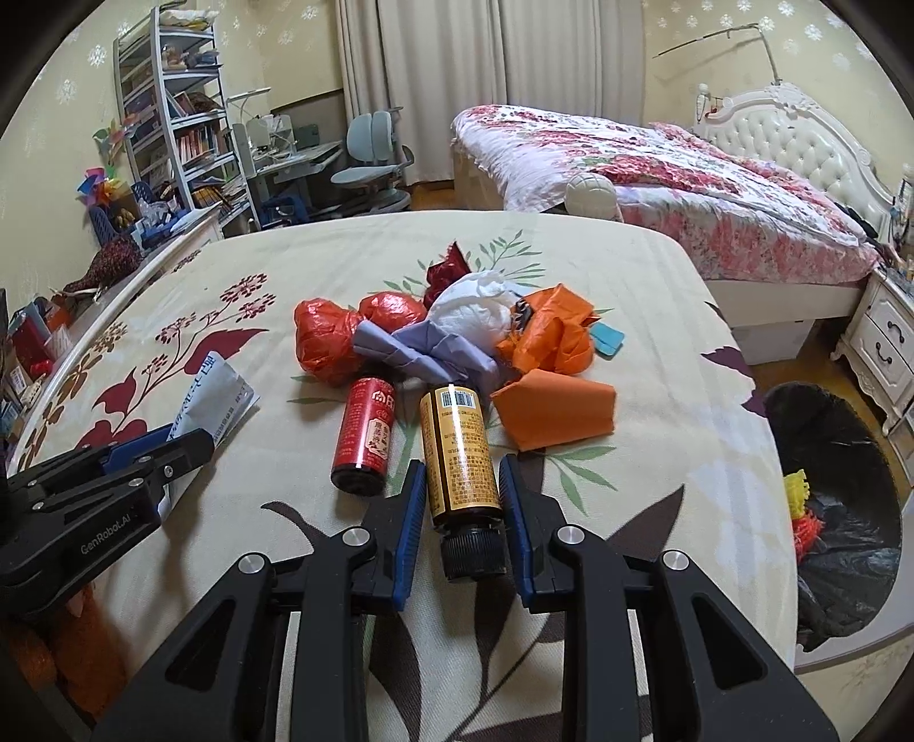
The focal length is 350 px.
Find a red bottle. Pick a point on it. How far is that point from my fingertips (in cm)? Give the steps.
Where the fingertips would meet: at (464, 480), depth ≈ 12.9 cm
Red bottle: at (366, 437), depth ≈ 14.0 cm
Ahead = object depth − fingertip depth = 14.0 − 12.9 = 1.1 cm
Right of the fingertips ≈ -4.0 cm
Down from the fingertips ≈ -1.4 cm
Straight-line distance = √(ahead² + right² + down²) = √(1.1² + (-4.0)² + (-1.4)²) = 4.4 cm
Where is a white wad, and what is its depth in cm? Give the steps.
Pixel: (477, 309)
Opposite edges: (446, 288), (511, 323)
Size in the image = √((511 − 446)² + (323 − 288)²) = 74 px
Physical size ≈ 3.8 cm
Distance = focal length × physical size / size in the image = 350 × 3.8 / 74 = 18.0 cm
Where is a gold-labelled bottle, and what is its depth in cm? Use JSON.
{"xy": [460, 457], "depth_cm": 11.1}
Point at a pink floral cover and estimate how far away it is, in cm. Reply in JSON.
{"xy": [657, 172], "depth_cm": 55.5}
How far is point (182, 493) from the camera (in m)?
0.14
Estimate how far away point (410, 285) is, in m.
0.26
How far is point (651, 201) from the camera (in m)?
0.53
